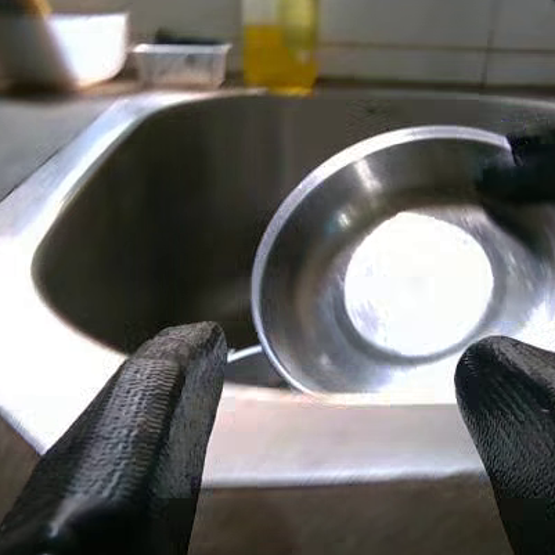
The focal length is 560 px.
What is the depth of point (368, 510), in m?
0.10
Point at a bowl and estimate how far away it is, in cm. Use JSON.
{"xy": [386, 270], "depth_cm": 29.5}
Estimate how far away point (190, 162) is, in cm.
45.6
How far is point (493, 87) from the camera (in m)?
0.58
